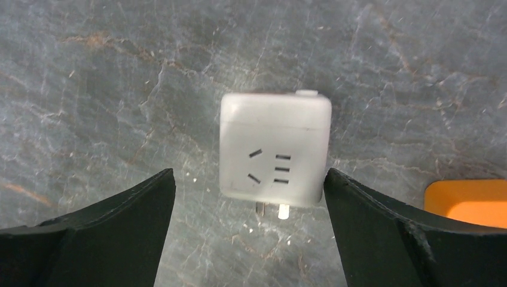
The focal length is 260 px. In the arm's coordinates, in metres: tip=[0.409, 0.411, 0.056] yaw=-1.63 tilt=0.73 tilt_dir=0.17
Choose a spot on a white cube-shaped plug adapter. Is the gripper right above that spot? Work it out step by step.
White cube-shaped plug adapter: at (275, 125)
Spot straight below the gripper: (249, 173)
Offset right in the image ≈ 0.015 m
Offset up in the image ≈ 0.029 m
Image right, in the arm's axes = (cos(yaw), sin(yaw)) = (cos(-1.63), sin(-1.63)) = (-0.059, -0.998)
Image up, in the arm's axes = (-sin(yaw), cos(yaw)) = (0.998, -0.059)
Move = offset right · image right + offset up · image up = 0.015 · (-0.059, -0.998) + 0.029 · (0.998, -0.059) = (0.028, -0.017) m
Goal = tip + move = (0.409, 0.411) + (0.028, -0.017) = (0.437, 0.394) m
Distance to move = √(0.028² + (-0.017)²) = 0.033 m
Lined up (within 0.02 m)? 0.033 ≥ 0.02, so no
